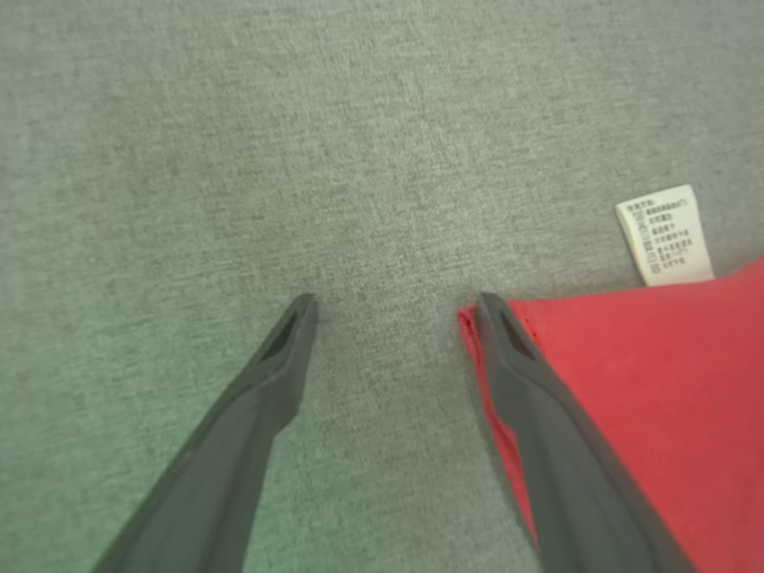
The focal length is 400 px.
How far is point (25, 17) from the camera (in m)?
0.092
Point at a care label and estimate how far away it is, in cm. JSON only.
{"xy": [666, 234], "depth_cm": 12.2}
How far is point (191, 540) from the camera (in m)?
0.055
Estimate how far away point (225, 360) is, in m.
0.096
